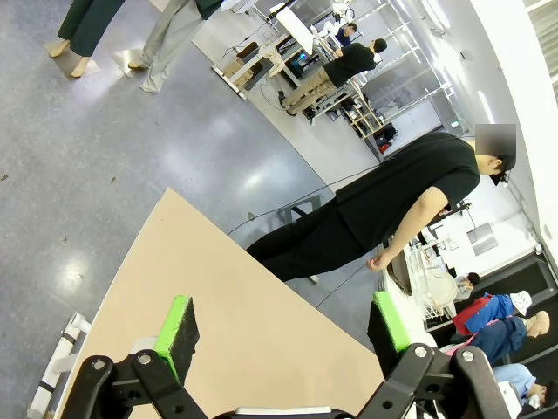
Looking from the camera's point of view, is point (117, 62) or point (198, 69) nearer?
point (117, 62)

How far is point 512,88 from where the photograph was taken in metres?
2.956

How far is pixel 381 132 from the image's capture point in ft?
18.637

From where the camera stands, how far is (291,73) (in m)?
4.207

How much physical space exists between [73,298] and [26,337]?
0.274 meters

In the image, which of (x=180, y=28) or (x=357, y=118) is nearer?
(x=180, y=28)

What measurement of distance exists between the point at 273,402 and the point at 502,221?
5669 mm

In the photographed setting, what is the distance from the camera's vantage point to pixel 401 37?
463.2 centimetres

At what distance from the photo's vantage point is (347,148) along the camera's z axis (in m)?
5.261

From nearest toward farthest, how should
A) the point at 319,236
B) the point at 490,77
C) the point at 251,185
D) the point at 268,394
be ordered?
the point at 268,394 < the point at 319,236 < the point at 251,185 < the point at 490,77

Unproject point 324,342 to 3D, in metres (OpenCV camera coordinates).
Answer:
(0.128, 0.352, 0.814)

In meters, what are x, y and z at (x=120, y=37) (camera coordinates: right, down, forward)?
(-1.201, -1.343, 1.940)

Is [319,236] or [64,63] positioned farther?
[64,63]

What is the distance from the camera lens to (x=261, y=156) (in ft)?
9.247

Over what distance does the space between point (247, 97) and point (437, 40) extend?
3.576m

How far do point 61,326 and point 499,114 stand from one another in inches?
205.04

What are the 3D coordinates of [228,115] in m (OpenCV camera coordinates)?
(-0.436, -0.869, 2.678)

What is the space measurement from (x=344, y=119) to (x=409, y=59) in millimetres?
1833

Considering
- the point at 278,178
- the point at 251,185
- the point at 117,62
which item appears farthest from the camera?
the point at 278,178

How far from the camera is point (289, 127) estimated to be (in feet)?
12.053

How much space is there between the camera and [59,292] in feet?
3.376

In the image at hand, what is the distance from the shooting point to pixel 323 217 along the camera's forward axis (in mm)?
1332

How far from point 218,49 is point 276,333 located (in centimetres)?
329.3
